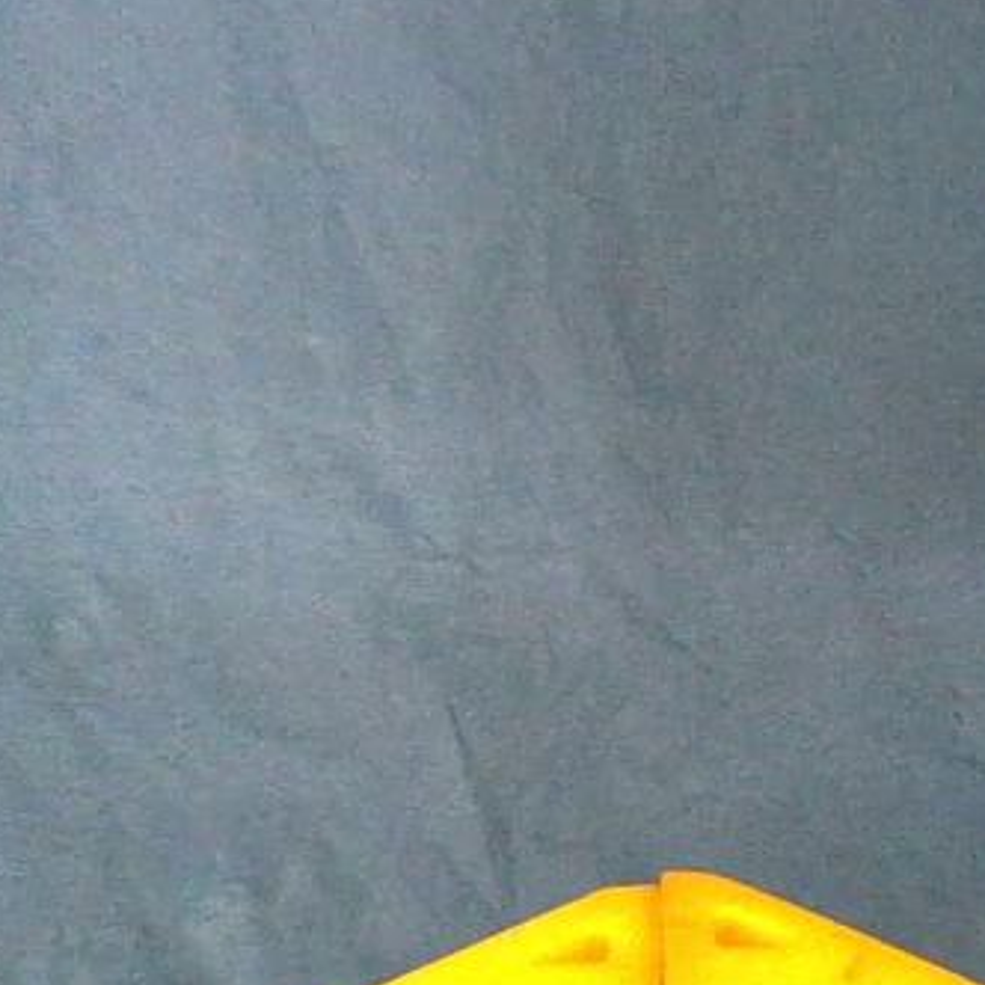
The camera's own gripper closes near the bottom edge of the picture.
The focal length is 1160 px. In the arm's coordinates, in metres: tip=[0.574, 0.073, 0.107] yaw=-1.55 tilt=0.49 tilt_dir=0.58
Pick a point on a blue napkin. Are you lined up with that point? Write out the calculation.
Blue napkin: pixel (734, 381)
Going straight down, the gripper lands at: (744, 816)
Offset right in the picture ≈ 0.000 m
Offset up in the picture ≈ 0.047 m
Picture right, in the arm's axes = (cos(yaw), sin(yaw)) = (cos(-1.55), sin(-1.55)) = (0.021, -1.000)
Picture up, in the arm's axes = (-sin(yaw), cos(yaw)) = (1.000, 0.021)
Move = offset right * picture right + offset up * picture up = 0.000 * (0.021, -1.000) + 0.047 * (1.000, 0.021) = (0.047, 0.001) m
Target = tip + move = (0.574, 0.073) + (0.047, 0.001) = (0.621, 0.074) m
Distance to move = sqrt(0.047^2 + 0.001^2) = 0.047 m
Lined up (within 0.02 m)? 0.047 >= 0.02, so no
